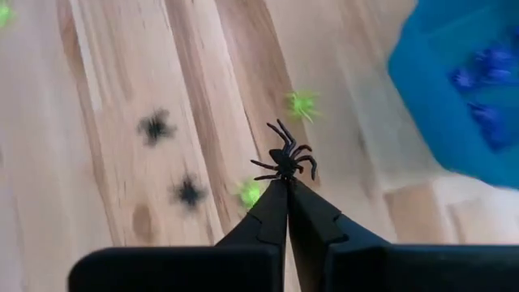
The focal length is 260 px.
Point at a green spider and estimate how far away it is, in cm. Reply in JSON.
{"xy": [302, 98], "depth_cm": 21.8}
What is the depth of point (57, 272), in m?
0.223
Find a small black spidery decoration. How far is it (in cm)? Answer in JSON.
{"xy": [188, 194], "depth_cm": 21.9}
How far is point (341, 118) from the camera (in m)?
0.214
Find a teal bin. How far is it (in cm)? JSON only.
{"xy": [451, 28], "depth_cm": 20.6}
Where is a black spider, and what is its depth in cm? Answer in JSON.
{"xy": [284, 155], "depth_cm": 12.2}
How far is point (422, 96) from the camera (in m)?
0.181
